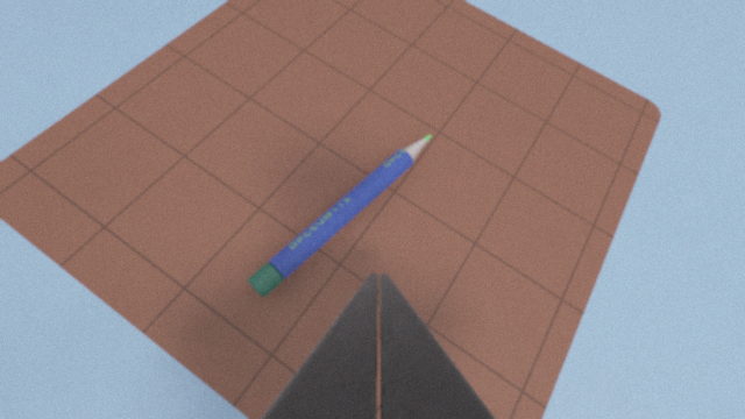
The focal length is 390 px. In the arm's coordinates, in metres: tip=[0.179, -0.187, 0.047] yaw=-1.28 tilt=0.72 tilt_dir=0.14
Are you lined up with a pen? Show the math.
Pen: at (333, 220)
Spot straight below the gripper: (363, 315)
Error right in the image ≈ -0.015 m
Error up in the image ≈ 0.040 m
Image right, in the arm's axes = (cos(yaw), sin(yaw)) = (cos(-1.28), sin(-1.28)) = (0.287, -0.958)
Image up, in the arm's axes = (-sin(yaw), cos(yaw)) = (0.958, 0.287)
Move = error right · image right + error up · image up = -0.015 · (0.287, -0.958) + 0.040 · (0.958, 0.287) = (0.034, 0.026) m
Target = tip + move = (0.179, -0.187) + (0.034, 0.026) = (0.213, -0.161) m
Length of the move = √(0.034² + 0.026²) = 0.043 m
Lined up (within 0.02 m)? 0.043 ≥ 0.02, so no
